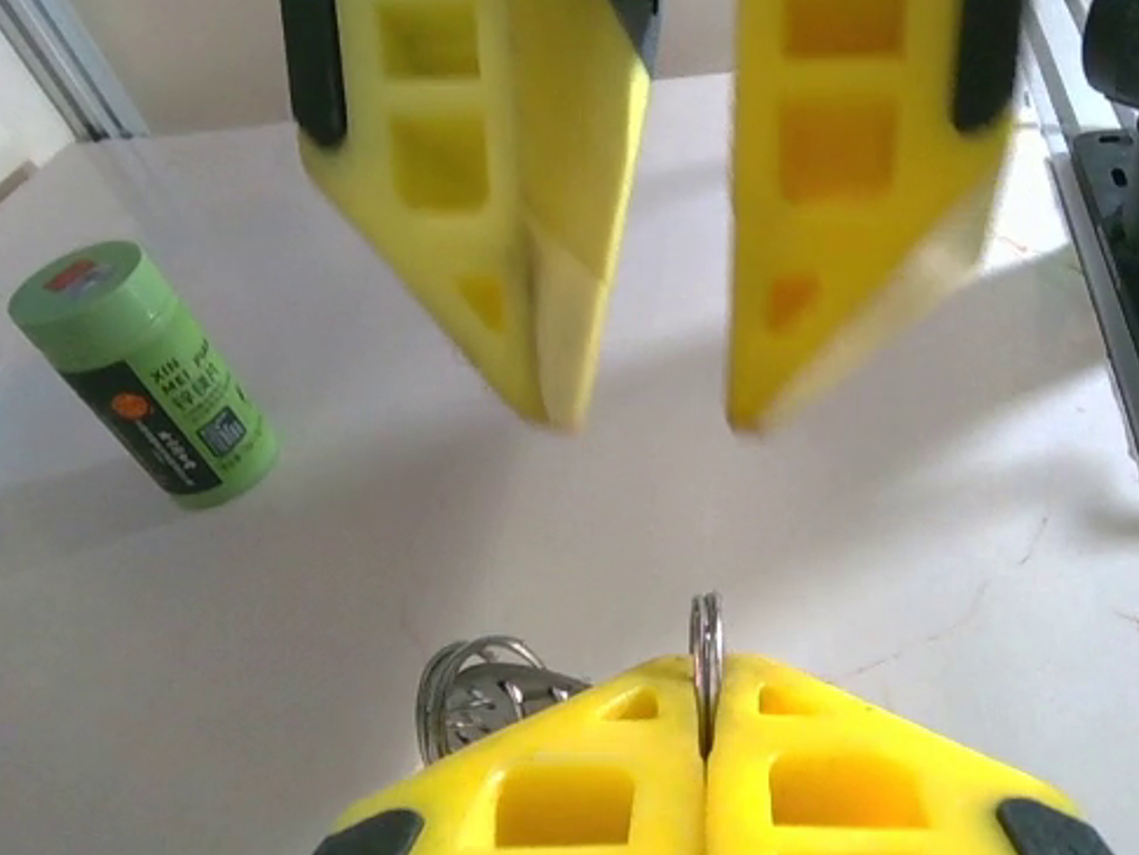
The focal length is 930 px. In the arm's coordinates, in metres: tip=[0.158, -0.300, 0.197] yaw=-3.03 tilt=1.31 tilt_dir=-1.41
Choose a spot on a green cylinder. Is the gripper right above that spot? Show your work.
Green cylinder: pixel (97, 310)
Spot straight below the gripper: below the picture
Gap right in the picture ≈ -0.233 m
Gap up in the picture ≈ 0.210 m
Picture right, in the arm's axes = (cos(yaw), sin(yaw)) = (cos(-3.03), sin(-3.03)) = (-0.994, -0.111)
Picture up, in the arm's axes = (-sin(yaw), cos(yaw)) = (0.111, -0.994)
Move = gap right × picture right + gap up × picture up = -0.233 × (-0.994, -0.111) + 0.210 × (0.111, -0.994) = (0.255, -0.183) m
Goal = tip + move = (0.158, -0.300) + (0.255, -0.183) = (0.413, -0.483) m
Length of the move = √(0.255² + (-0.183)²) = 0.314 m
Lined up (within 0.02 m)? 0.314 ≥ 0.02, so no
